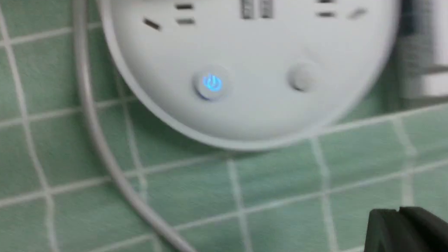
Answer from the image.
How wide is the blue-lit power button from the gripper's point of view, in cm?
1.7
